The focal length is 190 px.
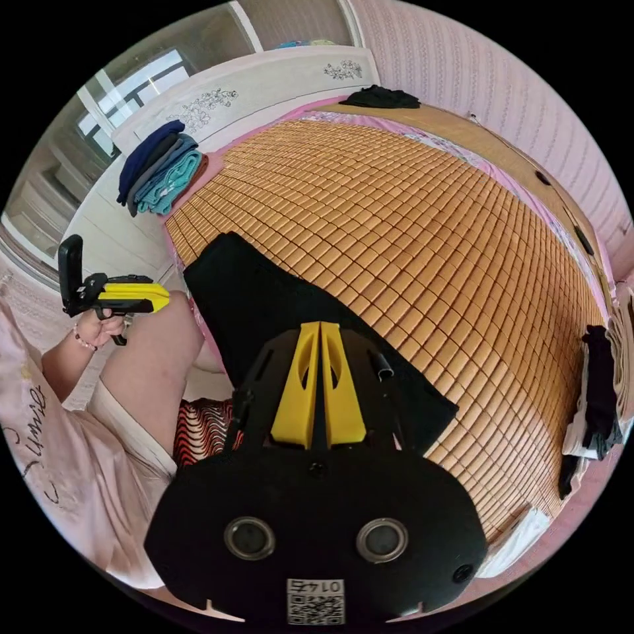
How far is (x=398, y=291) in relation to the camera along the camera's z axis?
286 millimetres

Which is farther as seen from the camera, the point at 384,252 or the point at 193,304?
the point at 193,304

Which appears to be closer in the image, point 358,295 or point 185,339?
point 358,295

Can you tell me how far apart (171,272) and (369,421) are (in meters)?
1.791

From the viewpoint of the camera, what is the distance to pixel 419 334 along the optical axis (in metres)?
0.259

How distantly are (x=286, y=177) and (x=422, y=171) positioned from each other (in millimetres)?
382

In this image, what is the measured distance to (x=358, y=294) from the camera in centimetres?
30.0

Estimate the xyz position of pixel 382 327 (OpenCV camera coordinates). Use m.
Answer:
(0.097, 0.006, 0.274)

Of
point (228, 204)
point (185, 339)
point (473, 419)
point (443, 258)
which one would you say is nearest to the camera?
point (473, 419)

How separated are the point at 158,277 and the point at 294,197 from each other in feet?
5.100

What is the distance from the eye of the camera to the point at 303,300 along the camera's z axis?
30.1cm

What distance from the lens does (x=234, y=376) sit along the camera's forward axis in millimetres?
290

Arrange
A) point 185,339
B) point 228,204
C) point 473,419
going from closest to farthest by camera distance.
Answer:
point 473,419 → point 185,339 → point 228,204

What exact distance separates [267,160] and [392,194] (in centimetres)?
47.7

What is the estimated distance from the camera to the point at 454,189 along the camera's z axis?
32.2 centimetres

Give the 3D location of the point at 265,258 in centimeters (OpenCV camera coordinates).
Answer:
(-10.6, -12.8, 34.3)

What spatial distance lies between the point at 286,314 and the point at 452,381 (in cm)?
27.8

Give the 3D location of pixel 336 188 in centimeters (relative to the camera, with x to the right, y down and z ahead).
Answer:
(4.2, -33.1, 38.5)

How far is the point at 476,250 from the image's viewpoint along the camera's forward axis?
0.272 metres

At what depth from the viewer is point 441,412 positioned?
212 millimetres

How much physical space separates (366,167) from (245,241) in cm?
38.0

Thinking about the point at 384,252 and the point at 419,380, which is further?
the point at 384,252

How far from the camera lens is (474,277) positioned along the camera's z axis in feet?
0.854
